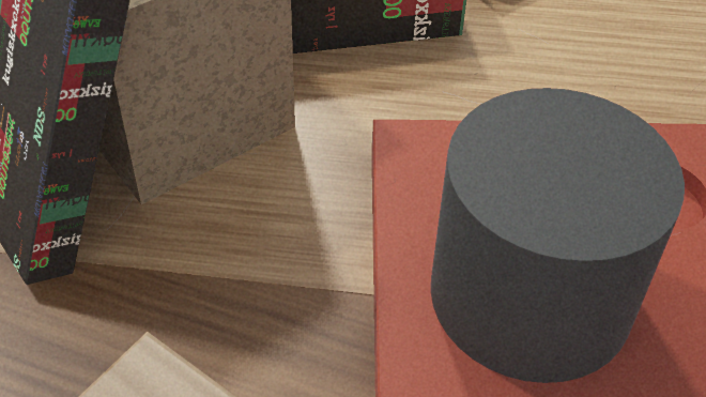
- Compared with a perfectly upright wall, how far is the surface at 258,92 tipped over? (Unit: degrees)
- 0°
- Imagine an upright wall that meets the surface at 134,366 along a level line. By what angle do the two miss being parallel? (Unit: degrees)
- 90°
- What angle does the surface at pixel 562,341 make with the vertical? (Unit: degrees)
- 0°
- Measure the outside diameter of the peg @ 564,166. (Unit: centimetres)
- 5.3 centimeters
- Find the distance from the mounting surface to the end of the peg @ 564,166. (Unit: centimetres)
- 4.9 centimeters
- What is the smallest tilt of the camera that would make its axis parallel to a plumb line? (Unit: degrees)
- 41°
